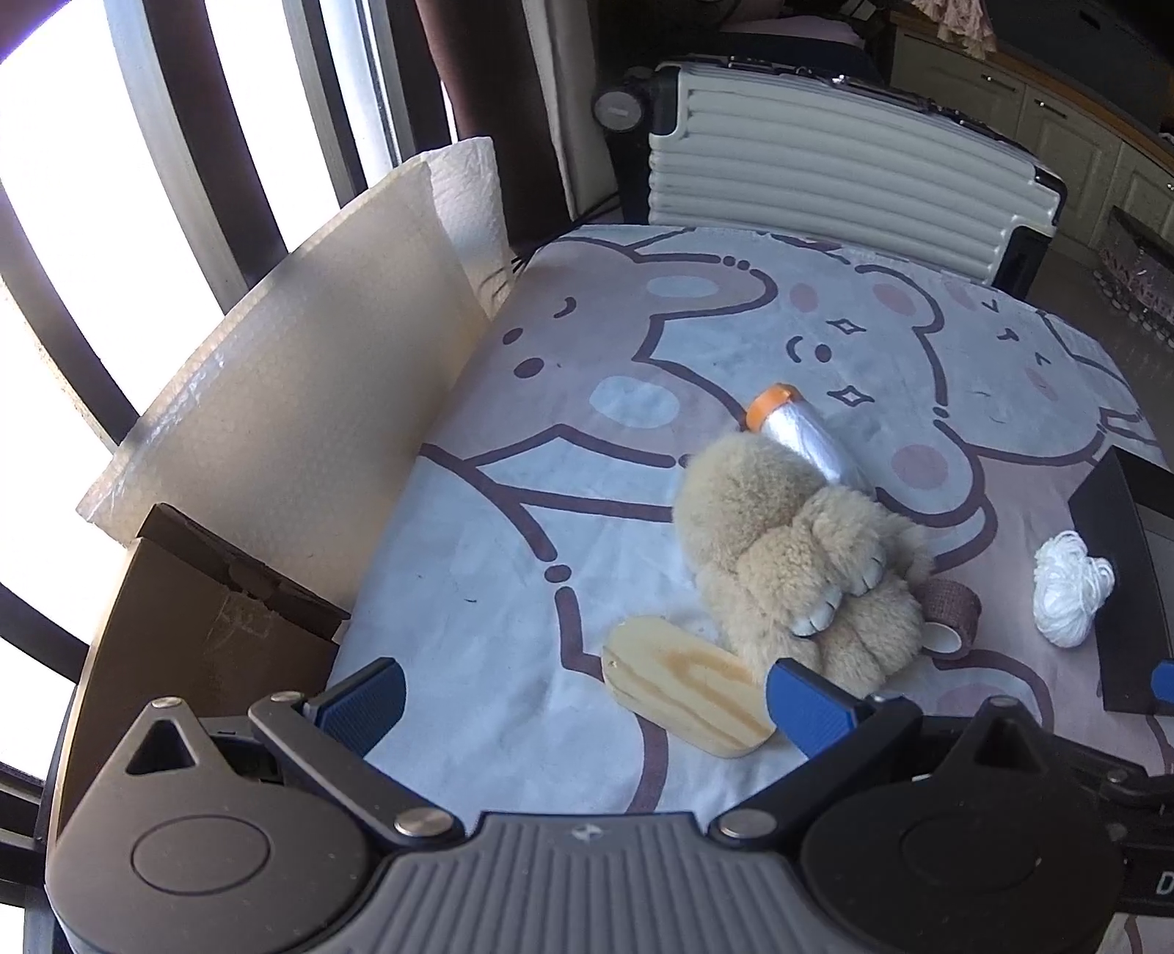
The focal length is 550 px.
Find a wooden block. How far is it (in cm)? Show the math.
Position in the image: (690, 687)
Endpoints: (667, 731), (711, 644)
Apparent size = sqrt((711 - 667)^2 + (731 - 644)^2) = 97 px
Actual size: about 4.7 cm
Distance = focal length * actual size / apparent size = 550 * 4.7 / 97 = 26.6 cm
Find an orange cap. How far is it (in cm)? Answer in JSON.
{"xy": [776, 395], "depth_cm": 32.2}
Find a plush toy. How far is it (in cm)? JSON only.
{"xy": [805, 571], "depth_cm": 22.6}
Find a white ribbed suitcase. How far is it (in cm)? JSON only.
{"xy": [752, 144], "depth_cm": 43.0}
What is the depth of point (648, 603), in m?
0.297
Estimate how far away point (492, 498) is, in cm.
35.0
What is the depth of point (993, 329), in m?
0.429
